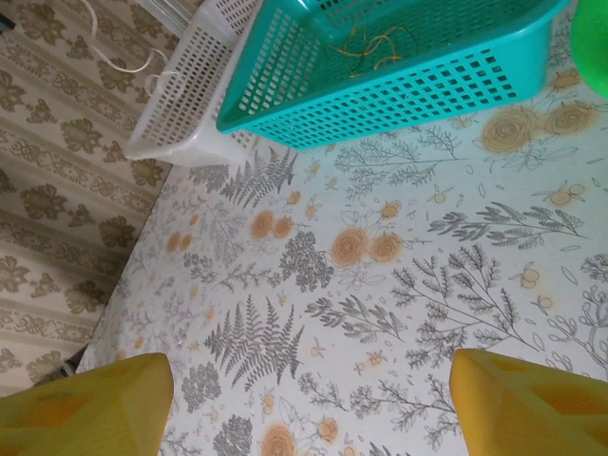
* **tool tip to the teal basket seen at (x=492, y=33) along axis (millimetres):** 181
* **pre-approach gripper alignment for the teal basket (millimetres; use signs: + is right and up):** 113, 84
